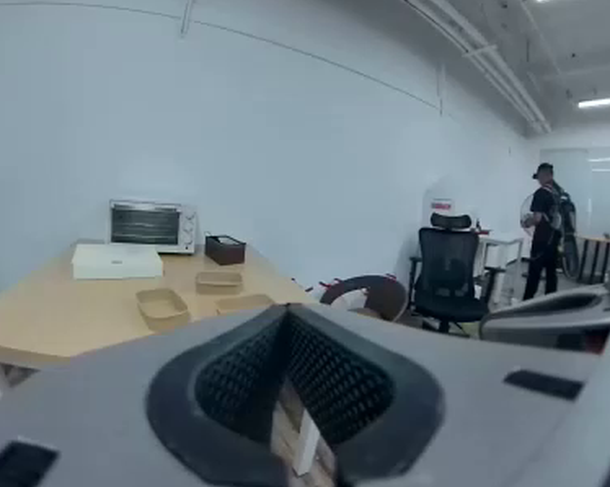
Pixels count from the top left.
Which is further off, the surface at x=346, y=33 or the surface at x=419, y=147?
The surface at x=419, y=147 is farther.
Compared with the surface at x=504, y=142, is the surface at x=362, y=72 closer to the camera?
Yes.
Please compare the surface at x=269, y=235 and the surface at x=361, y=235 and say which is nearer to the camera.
The surface at x=269, y=235 is closest.
